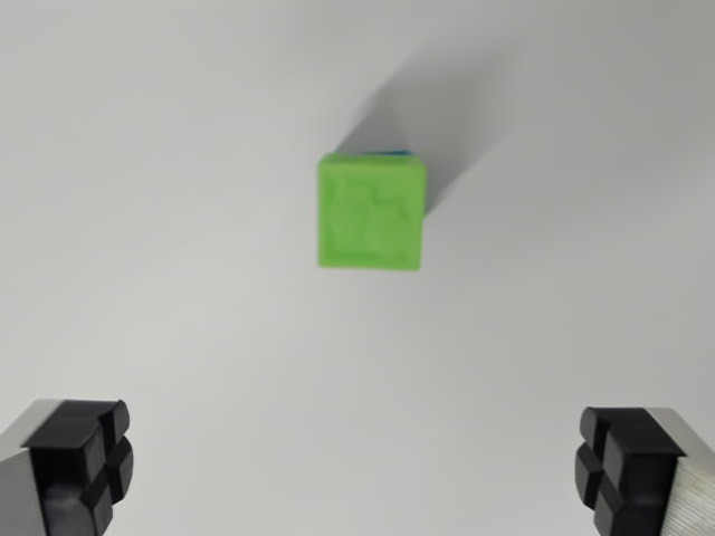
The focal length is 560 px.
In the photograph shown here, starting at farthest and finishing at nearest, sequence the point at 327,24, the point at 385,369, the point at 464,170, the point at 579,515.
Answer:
1. the point at 579,515
2. the point at 385,369
3. the point at 464,170
4. the point at 327,24

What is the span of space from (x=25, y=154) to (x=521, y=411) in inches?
15.58

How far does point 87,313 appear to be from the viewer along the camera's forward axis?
412 mm

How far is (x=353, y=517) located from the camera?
1.519 feet

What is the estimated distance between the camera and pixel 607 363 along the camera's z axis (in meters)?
0.42

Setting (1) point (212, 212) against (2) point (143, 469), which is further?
(2) point (143, 469)

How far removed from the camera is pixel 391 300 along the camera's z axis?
0.41 m

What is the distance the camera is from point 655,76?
1.188ft

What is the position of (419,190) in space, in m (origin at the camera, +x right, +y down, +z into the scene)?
(0.026, -0.040, 0.282)

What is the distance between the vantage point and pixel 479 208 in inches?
15.26

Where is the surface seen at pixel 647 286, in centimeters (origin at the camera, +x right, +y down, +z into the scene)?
(19.9, 1.2, 40.4)

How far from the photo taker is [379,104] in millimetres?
368

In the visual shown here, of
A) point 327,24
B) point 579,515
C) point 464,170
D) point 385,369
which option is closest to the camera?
point 327,24

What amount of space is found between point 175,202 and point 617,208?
30.1 centimetres

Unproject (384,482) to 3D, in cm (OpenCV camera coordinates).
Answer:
(1.5, 17.0, 45.3)

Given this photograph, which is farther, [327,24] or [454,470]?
[454,470]

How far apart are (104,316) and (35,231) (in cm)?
7.4

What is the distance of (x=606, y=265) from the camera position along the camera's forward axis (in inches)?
15.71

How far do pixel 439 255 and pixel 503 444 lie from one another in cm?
16.3

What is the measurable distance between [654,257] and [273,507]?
0.35 m

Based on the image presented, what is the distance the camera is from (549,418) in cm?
43.5

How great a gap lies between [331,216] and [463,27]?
0.16m

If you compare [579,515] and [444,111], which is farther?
[579,515]
